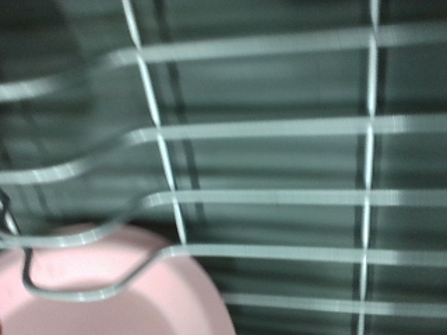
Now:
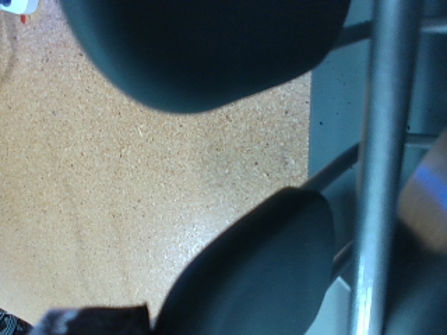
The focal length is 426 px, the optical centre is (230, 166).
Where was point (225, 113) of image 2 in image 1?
out of view
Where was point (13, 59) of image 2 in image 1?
out of view
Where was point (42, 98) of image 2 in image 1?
out of view
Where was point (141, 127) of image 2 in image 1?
out of view
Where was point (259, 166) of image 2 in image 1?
out of view
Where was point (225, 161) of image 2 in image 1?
out of view
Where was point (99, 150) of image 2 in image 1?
out of view
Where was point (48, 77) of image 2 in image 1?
out of view
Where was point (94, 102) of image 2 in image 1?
out of view
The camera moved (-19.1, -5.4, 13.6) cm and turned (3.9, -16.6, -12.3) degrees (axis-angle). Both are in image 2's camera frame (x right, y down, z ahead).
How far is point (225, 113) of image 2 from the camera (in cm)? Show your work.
In image 1: out of view, so can't triangulate
Estimated depth ≈ 25.9 cm
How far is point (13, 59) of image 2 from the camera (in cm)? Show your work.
In image 1: out of view, so can't triangulate
Estimated depth ≈ 34.4 cm
